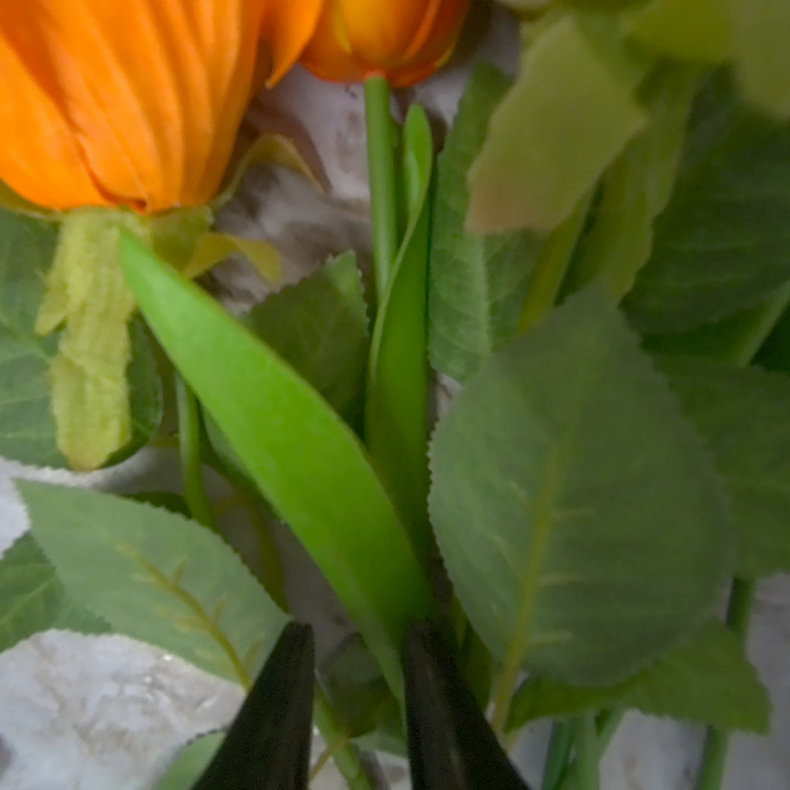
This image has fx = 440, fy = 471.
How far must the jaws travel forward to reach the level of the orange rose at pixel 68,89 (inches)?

0.2

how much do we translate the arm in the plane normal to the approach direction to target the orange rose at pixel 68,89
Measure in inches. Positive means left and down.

(1.5, -3.7)

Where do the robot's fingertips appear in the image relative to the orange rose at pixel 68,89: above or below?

below

